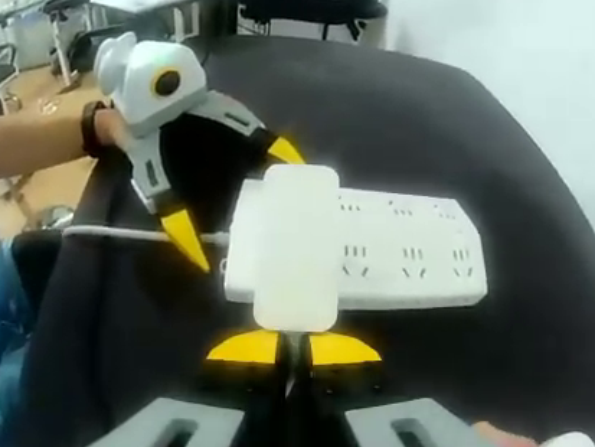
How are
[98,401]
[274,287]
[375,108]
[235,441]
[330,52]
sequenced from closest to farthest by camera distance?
[235,441] < [274,287] < [98,401] < [375,108] < [330,52]

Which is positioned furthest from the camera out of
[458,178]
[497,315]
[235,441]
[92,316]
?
[458,178]

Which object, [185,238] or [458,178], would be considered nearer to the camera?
[185,238]

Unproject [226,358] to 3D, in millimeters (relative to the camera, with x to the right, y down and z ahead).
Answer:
(-21, 42, 86)

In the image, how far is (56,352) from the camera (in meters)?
0.155

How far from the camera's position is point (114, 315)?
185 millimetres

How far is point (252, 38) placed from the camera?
53.9 cm

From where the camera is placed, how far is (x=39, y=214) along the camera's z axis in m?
1.012

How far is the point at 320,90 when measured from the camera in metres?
0.414

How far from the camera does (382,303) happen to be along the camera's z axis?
0.204m

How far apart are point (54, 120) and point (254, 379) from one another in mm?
325

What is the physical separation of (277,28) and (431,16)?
127.6 centimetres

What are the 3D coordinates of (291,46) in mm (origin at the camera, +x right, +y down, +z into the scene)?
(-11, -345, 527)

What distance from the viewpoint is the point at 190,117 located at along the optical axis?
9.33 inches

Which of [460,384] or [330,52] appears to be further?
[330,52]

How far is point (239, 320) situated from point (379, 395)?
0.479 ft

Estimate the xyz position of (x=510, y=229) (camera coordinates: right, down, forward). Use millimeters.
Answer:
(242, 14, 286)

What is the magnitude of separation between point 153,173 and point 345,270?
6.21 inches

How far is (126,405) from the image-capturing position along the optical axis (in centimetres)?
14.8

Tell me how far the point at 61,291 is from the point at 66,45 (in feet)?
8.744

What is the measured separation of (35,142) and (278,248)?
31.0cm

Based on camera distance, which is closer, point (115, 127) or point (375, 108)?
point (115, 127)

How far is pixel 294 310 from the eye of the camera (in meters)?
0.107
